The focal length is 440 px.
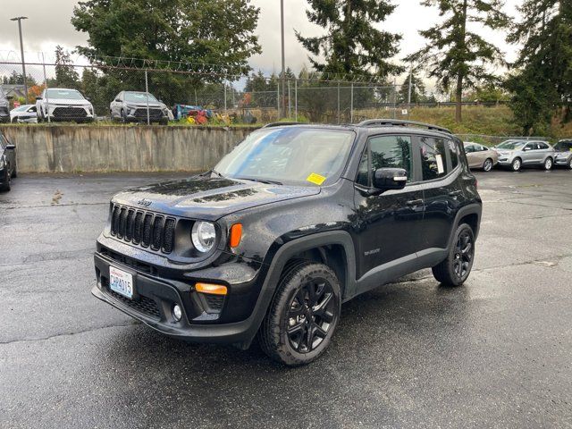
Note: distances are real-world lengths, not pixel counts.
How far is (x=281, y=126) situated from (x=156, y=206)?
1897 mm

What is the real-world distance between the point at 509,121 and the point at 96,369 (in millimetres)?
38617

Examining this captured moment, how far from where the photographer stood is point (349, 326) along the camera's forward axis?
4043 mm

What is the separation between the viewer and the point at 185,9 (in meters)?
29.5

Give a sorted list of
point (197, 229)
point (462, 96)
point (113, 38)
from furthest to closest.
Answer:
point (462, 96) → point (113, 38) → point (197, 229)

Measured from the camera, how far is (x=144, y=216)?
313cm

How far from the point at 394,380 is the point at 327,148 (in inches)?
77.5

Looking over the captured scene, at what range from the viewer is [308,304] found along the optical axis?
130 inches

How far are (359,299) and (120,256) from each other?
2.60m

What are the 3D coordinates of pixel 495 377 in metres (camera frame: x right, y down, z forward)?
(1.53, 1.19, 3.21)

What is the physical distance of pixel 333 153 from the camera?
3828mm

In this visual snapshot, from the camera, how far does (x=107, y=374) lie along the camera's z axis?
3.10m

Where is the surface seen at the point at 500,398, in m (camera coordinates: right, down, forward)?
(1.43, 1.23, 2.95)

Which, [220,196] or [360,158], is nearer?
[220,196]

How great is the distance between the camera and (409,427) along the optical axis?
262cm

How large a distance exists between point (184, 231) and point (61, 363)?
4.71ft

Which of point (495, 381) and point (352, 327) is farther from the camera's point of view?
point (352, 327)

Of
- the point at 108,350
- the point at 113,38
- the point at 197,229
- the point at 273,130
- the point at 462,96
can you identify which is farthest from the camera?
the point at 462,96

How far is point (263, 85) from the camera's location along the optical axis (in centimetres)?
2106

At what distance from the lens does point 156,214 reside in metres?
3.04

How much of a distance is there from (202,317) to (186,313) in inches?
4.2

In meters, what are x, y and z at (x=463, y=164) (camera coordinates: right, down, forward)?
(2.12, -0.59, 5.26)

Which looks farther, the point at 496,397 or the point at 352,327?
the point at 352,327
